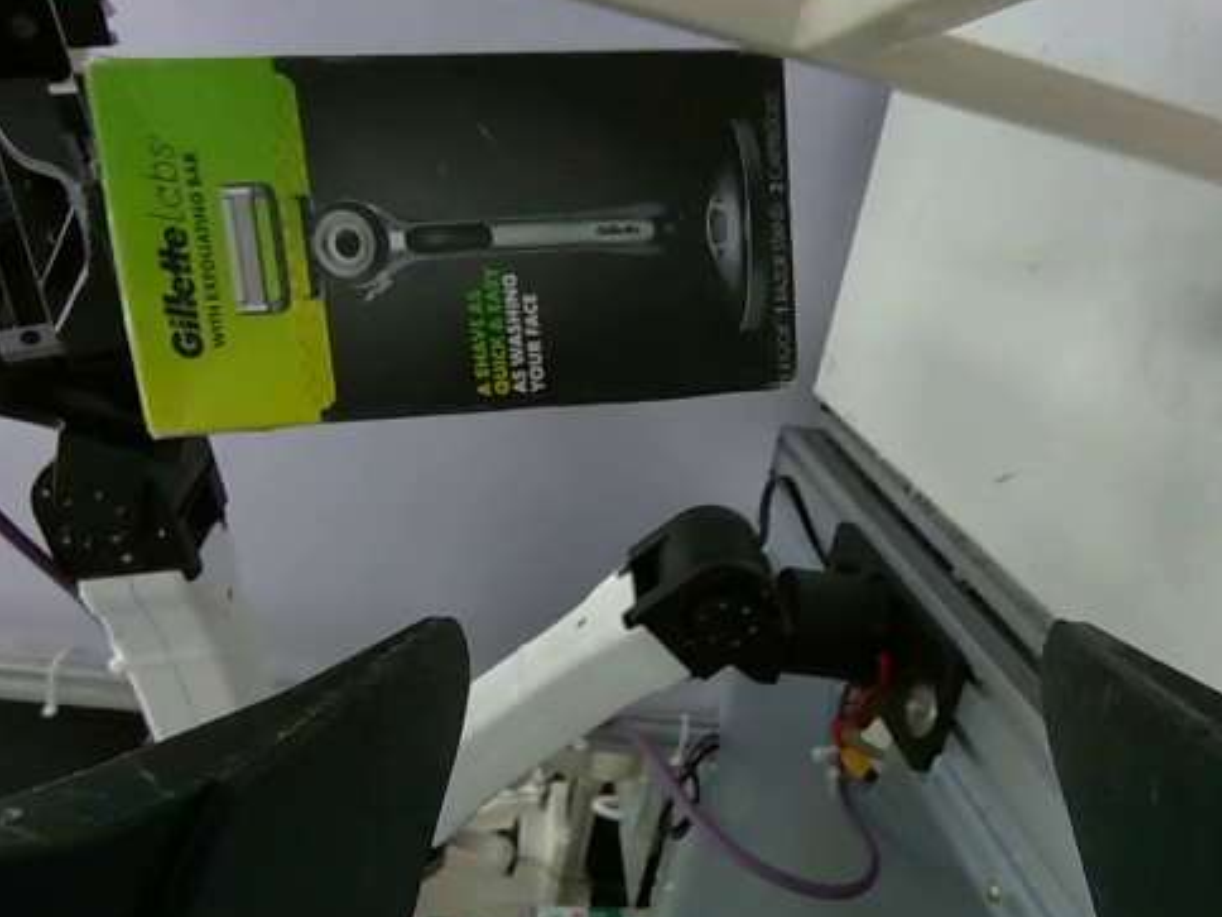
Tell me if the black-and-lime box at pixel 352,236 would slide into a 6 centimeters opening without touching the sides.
Nope
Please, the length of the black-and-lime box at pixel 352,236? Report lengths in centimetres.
Roughly 17.4 centimeters at its longest.
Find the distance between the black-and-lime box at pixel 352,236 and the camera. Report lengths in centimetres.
25.7 centimeters, roughly.
